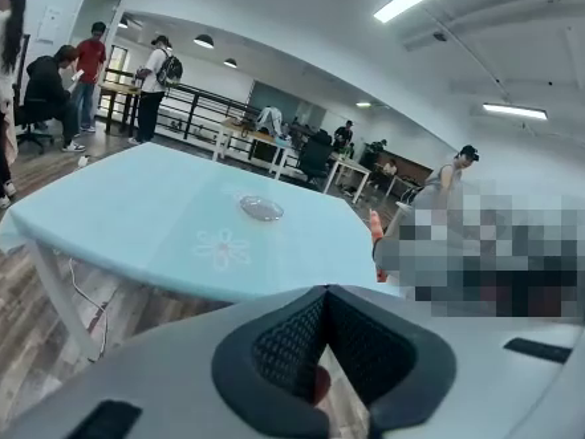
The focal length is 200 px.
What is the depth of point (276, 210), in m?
0.73
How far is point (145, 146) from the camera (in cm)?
76.8
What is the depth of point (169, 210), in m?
0.49
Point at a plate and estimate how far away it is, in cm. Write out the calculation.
Pixel: (263, 206)
Opposite edges: (239, 201), (281, 217)
Span in pixels = sqrt((281 - 239)**2 + (217 - 201)**2) = 45 px
True span ~ 16.0 cm
Depth = focal length * true span / span in pixels = 200 * 16.0 / 45 = 71.1 cm
